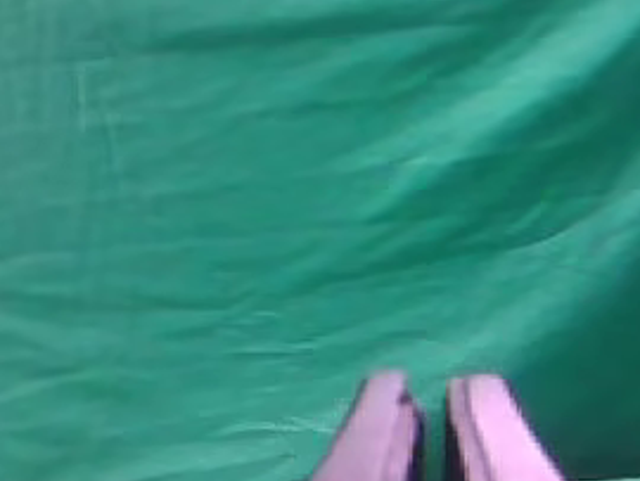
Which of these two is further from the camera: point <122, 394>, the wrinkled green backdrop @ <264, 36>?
point <122, 394>

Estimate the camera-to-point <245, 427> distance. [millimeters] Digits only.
812

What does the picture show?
A pair of pinkish gripper fingers is seen in front of a wrinkled green sheet.

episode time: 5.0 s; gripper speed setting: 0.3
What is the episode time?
5.0 s

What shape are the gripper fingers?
They are long and narrow, with rounded tips.

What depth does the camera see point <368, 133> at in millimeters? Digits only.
719

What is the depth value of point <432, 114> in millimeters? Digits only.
704

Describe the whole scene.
A wrinkled green sheet fills nearly the whole view, with lighter and darker folds across it. Two pale pink gripper fingers with dark inner edges reach in from the bottom, and nothing is held between them.

